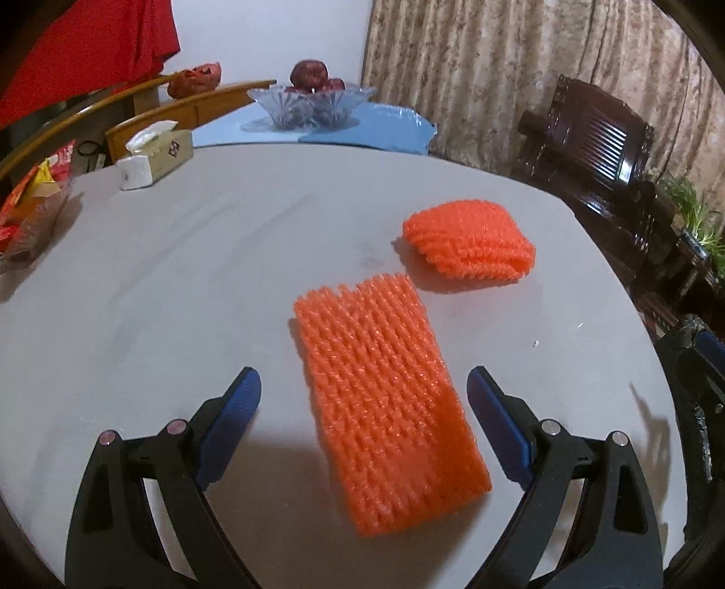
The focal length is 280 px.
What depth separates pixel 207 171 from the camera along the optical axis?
1.066 feet

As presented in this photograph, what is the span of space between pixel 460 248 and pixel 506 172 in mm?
2081

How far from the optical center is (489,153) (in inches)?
69.14

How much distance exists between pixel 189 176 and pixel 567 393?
0.494 metres

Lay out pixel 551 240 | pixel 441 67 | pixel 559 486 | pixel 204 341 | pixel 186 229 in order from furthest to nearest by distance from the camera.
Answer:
pixel 441 67, pixel 551 240, pixel 186 229, pixel 204 341, pixel 559 486

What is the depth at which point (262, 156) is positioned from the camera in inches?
14.36

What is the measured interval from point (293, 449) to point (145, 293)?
167 mm

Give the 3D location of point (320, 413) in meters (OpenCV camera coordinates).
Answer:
(-0.022, 0.059, 0.133)

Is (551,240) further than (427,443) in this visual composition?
Yes

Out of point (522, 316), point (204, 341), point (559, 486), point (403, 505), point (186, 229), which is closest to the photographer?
point (559, 486)

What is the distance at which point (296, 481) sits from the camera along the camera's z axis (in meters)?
0.107

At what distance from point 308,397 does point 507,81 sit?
2219 millimetres

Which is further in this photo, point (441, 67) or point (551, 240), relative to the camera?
point (441, 67)

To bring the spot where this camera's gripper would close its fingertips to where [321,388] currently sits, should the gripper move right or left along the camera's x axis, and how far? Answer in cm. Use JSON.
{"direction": "left", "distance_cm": 2.0}

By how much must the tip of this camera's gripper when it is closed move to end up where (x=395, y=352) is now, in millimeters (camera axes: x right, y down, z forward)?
(16, -6, 12)

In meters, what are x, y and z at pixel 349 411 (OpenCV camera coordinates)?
(-0.007, 0.053, 0.123)

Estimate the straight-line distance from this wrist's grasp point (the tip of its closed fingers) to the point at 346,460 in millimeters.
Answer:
44

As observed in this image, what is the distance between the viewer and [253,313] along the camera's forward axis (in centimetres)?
17.1

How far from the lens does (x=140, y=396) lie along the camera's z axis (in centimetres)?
11.9

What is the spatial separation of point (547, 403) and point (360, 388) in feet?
0.402

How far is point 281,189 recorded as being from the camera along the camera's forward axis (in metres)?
0.288

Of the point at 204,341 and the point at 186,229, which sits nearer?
the point at 204,341

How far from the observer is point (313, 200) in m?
0.274

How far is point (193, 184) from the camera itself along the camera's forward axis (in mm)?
297

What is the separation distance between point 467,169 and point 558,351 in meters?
0.332

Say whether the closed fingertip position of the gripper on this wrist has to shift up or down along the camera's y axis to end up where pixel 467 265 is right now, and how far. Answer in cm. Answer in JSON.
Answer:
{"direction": "up", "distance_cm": 5.6}

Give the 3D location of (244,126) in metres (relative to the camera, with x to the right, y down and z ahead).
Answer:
(-0.277, -0.395, 0.510)
